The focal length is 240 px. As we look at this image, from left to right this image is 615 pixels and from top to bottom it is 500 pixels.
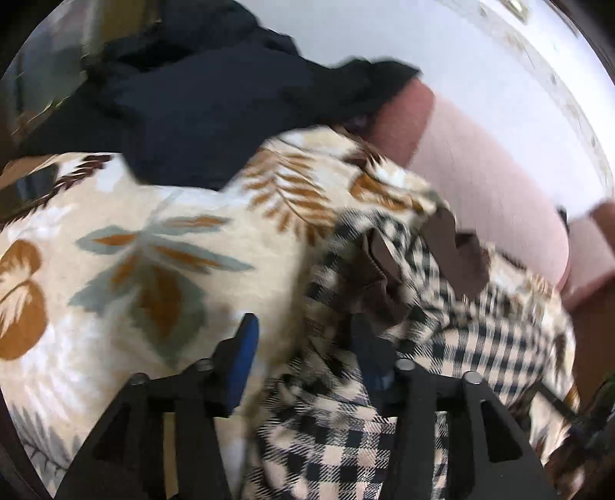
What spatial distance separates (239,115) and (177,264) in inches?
6.61

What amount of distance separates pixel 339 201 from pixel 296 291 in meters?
0.138

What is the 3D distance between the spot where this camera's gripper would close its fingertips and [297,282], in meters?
0.071

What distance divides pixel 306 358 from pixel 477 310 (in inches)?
10.34

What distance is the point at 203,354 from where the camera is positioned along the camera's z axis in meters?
0.130

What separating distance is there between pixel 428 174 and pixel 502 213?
208 mm

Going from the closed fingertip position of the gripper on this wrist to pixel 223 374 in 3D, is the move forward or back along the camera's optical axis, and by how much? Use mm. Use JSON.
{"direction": "back", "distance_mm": 58}

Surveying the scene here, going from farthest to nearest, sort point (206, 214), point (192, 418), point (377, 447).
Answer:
point (206, 214), point (377, 447), point (192, 418)

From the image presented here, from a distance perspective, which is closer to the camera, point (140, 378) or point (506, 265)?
point (140, 378)

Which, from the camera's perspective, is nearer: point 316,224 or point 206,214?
point 206,214

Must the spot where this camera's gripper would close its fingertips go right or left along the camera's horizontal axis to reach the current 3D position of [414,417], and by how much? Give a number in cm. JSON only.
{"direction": "right", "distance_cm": 3.1}

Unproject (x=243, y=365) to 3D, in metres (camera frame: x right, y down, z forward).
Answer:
(-0.025, 0.044, 0.086)

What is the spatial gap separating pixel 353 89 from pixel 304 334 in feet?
1.292

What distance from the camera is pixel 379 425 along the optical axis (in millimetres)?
126

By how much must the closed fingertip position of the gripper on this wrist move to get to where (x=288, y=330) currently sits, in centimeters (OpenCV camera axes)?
(-1.3, 2.0, 4.3)

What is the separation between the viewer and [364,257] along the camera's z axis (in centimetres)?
16.4

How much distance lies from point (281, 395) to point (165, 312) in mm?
93

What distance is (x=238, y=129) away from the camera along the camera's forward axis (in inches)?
8.70

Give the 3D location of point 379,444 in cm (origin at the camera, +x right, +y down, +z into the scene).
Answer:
(5.0, 12.8, 11.9)

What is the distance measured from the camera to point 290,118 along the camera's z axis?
0.276m

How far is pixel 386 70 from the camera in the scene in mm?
347

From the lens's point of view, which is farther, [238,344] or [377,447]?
[377,447]

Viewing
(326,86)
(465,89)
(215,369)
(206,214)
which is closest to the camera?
(215,369)

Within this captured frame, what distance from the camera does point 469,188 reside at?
1.261ft

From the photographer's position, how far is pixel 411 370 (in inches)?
2.77

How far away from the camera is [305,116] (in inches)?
11.67

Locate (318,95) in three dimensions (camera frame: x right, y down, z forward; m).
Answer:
(0.019, -0.239, 0.291)
